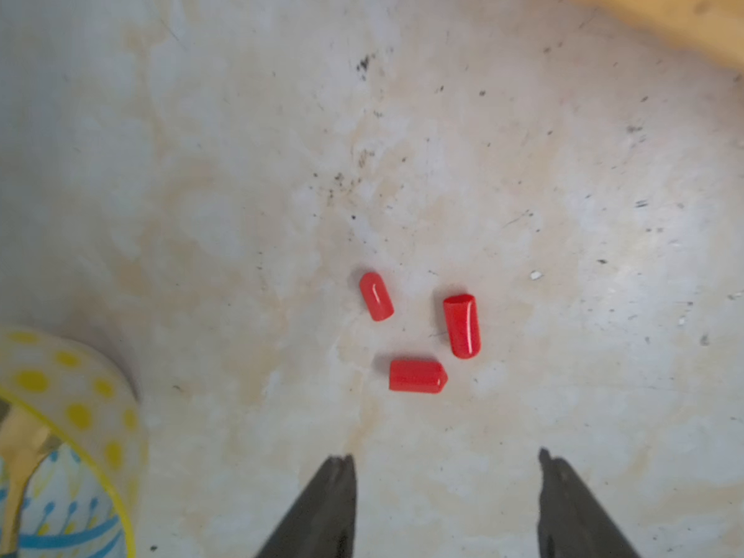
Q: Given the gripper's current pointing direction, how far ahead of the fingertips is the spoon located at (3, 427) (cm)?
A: It's 4.4 cm.
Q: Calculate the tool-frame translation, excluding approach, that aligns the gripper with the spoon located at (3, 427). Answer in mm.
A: Go 158 mm to the left and 41 mm down.
